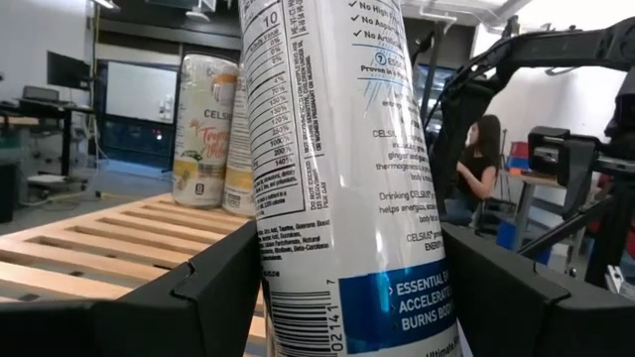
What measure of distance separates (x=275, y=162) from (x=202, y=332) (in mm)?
44

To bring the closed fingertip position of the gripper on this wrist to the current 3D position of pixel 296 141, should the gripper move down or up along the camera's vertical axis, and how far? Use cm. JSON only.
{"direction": "up", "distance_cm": 2.9}

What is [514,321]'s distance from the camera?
0.068 m

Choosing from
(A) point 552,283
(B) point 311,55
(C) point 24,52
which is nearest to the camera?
(A) point 552,283

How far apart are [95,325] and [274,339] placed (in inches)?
2.22

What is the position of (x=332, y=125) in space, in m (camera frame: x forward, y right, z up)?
(0.082, 0.003, 0.014)

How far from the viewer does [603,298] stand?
2.30 inches

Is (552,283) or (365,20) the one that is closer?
(552,283)

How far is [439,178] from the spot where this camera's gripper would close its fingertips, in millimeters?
569

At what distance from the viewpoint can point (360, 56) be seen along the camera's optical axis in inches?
3.41

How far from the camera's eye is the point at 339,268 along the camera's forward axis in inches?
3.00

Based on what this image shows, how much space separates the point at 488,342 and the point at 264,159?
0.241 feet

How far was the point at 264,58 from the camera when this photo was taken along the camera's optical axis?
93 mm

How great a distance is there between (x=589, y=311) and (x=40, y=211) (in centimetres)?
233.6

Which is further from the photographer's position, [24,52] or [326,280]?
[24,52]

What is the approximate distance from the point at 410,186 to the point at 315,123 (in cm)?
3.0

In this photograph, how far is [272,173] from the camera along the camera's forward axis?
0.087 metres

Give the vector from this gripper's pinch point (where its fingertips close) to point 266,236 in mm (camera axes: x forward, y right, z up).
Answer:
(-22, -25, 4)

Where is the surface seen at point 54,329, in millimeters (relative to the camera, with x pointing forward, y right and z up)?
(35, -30, -17)

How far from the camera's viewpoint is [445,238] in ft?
0.313

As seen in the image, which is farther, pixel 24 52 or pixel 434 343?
pixel 24 52

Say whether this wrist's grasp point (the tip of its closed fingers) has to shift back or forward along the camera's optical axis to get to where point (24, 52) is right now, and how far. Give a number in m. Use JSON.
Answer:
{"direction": "forward", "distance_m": 2.673}

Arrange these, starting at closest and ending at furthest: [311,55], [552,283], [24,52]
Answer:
[552,283], [311,55], [24,52]

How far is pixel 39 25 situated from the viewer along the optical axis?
2.910 metres

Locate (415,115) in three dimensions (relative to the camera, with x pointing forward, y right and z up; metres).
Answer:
(0.095, 0.028, 0.019)

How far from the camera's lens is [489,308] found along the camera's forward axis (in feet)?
0.249
